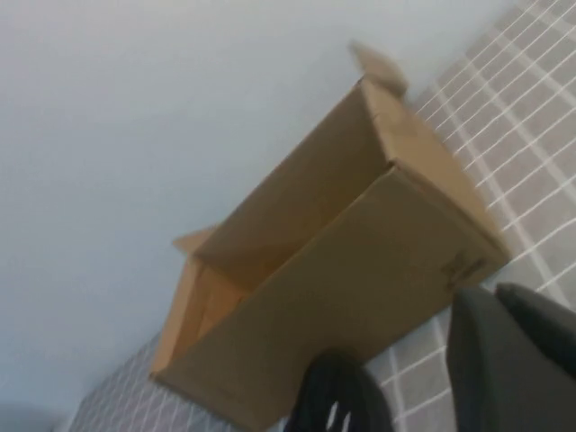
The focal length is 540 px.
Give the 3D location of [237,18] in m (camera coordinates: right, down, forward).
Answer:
(-0.055, -0.261, 0.696)

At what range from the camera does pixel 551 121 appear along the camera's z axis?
18.97 inches

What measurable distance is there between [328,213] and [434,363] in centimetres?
25.4

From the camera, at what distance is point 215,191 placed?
2.765ft

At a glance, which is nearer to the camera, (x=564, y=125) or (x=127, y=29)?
(x=564, y=125)

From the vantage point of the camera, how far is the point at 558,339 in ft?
0.297

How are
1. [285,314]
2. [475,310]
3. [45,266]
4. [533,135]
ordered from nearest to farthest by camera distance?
[475,310], [285,314], [533,135], [45,266]

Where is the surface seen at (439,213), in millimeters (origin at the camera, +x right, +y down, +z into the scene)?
(113, -6, 387)

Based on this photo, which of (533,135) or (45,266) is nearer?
(533,135)

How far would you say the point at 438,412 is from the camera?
0.380 m

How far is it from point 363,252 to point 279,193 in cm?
22.9

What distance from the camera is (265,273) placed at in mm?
680

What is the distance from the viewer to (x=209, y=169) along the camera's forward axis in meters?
0.820

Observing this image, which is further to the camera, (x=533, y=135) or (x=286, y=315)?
(x=533, y=135)

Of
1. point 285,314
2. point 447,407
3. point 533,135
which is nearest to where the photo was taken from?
point 447,407

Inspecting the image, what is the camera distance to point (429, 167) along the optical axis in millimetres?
417

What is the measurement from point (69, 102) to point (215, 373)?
461 mm

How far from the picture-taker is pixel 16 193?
83.2 centimetres

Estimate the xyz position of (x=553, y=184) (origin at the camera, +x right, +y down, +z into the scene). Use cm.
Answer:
(21.5, -3.0, 43.0)

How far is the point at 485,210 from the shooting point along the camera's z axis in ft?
1.516

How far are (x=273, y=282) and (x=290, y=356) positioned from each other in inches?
3.53

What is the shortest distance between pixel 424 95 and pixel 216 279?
0.372 metres

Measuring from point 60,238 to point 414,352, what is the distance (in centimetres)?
64.5
